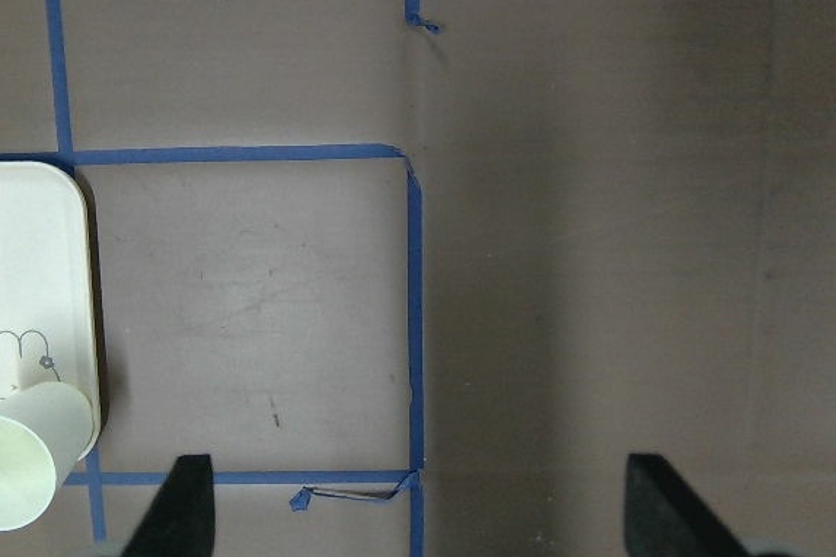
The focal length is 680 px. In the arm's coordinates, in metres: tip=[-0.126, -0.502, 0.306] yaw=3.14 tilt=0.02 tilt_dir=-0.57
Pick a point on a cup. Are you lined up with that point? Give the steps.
Cup: at (2, 461)
Going straight down, the gripper lands at: (402, 260)
Offset right in the picture ≈ -0.280 m
Offset up in the picture ≈ -0.130 m
Picture right, in the arm's axes = (cos(yaw), sin(yaw)) = (cos(3.14), sin(3.14)) = (-1.000, 0.002)
Picture up, in the arm's axes = (-sin(yaw), cos(yaw)) = (-0.002, -1.000)
Move = offset right * picture right + offset up * picture up = -0.280 * (-1.000, 0.002) + (-0.130) * (-0.002, -1.000) = (0.280, 0.129) m
Target = tip + move = (-0.126, -0.502) + (0.280, 0.129) = (0.154, -0.373) m
Length of the move = sqrt(0.280^2 + 0.129^2) = 0.308 m
Lined up (within 0.02 m)? 0.308 >= 0.02, so no
